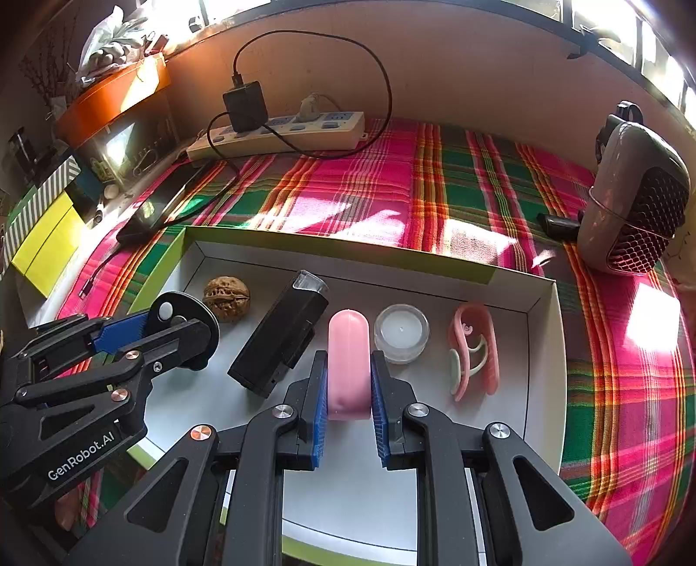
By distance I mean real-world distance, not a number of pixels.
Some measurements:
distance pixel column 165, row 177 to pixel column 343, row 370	36.9 centimeters
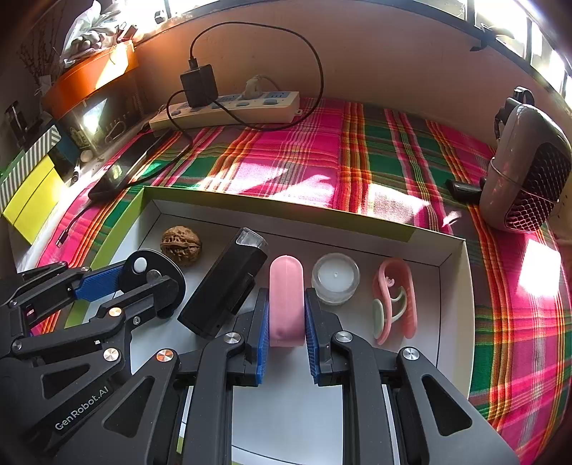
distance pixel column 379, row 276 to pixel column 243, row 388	9.9 centimeters
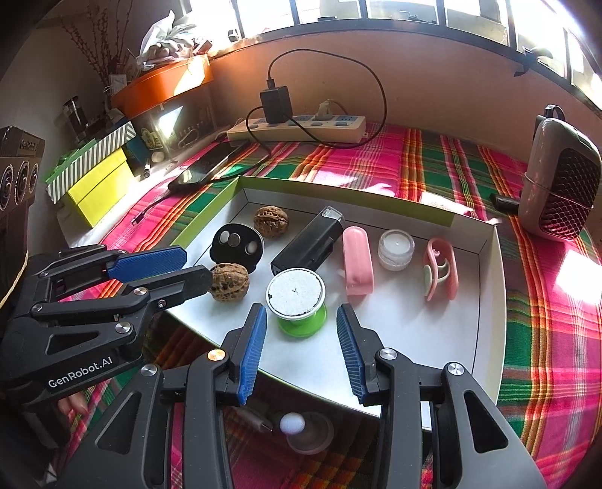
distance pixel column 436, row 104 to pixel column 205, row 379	47.7 centimeters
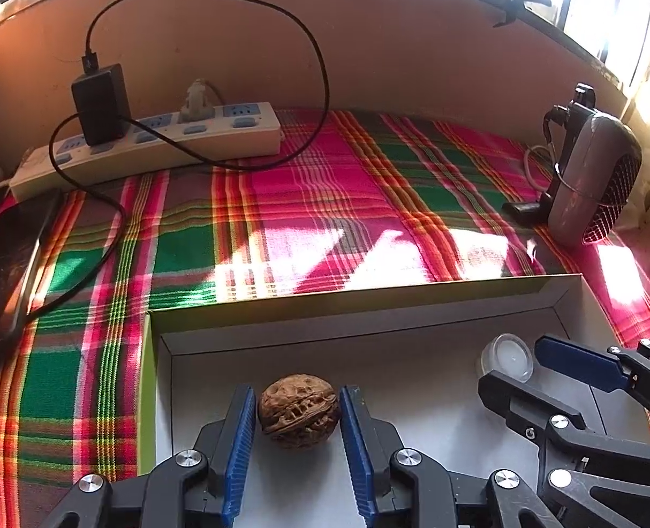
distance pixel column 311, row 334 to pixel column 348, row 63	33.0 centimeters
